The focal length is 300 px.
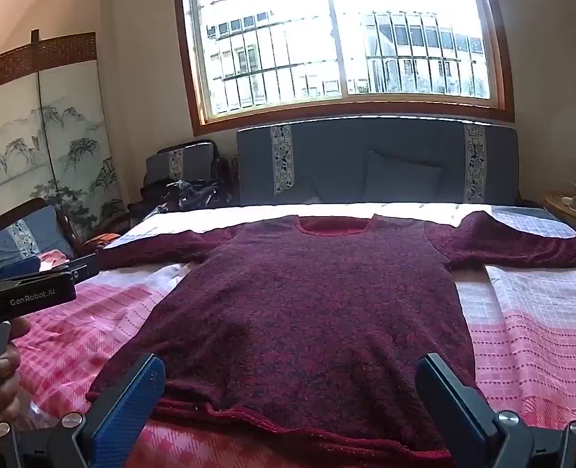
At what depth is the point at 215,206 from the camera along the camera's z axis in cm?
135.9

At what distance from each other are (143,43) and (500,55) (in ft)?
7.543

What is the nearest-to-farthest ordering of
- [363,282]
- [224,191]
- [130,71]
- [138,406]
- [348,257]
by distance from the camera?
[138,406] → [363,282] → [348,257] → [224,191] → [130,71]

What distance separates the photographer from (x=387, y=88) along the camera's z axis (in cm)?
160.6

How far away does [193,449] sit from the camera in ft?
0.657

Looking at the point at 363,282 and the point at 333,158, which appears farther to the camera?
the point at 333,158

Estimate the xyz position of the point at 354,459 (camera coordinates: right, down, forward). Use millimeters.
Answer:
(52, 173, 178)

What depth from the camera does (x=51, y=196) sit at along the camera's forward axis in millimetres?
1569

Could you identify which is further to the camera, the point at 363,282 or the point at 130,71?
the point at 130,71

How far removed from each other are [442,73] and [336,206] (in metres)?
1.417

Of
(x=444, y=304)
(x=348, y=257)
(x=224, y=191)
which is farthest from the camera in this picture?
(x=224, y=191)

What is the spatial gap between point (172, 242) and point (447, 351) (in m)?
0.590

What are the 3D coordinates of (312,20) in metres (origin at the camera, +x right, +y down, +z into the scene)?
(0.155, -1.410, 1.575)

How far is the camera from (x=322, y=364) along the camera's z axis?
0.274 m

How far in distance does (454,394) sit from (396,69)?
1.932m

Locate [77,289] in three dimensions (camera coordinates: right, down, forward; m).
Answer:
(-0.484, 0.111, 0.547)

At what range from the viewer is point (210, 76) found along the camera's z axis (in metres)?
1.892

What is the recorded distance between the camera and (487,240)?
1.496 ft

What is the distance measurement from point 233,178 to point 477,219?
1.526m

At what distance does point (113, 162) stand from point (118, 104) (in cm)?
46.3

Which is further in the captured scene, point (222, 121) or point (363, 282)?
point (222, 121)

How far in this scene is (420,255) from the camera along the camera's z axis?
463 mm

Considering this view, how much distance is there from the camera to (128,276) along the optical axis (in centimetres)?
56.7
